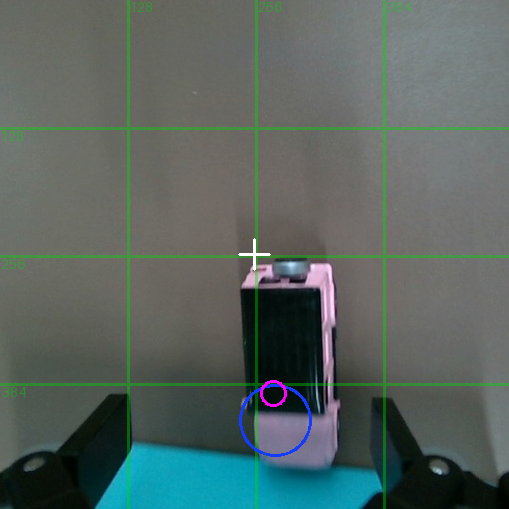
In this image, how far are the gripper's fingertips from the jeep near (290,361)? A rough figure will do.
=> Roughly 0.03 m.
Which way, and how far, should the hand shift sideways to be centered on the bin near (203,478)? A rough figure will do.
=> Left by 0.03 m.
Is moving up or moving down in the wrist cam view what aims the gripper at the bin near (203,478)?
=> Down.
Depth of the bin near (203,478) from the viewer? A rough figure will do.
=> Roughly 0.23 m.
